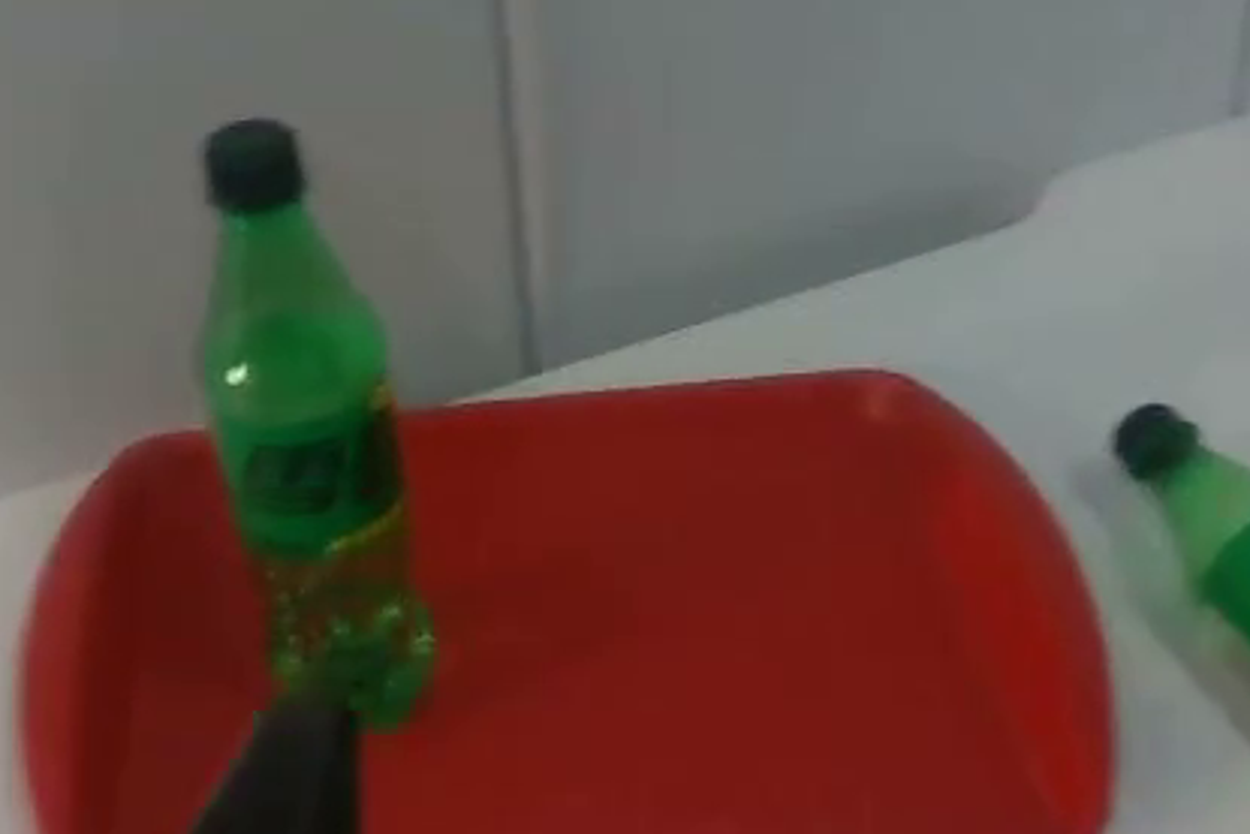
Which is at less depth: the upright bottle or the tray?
upright bottle
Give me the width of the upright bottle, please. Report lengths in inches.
2.3
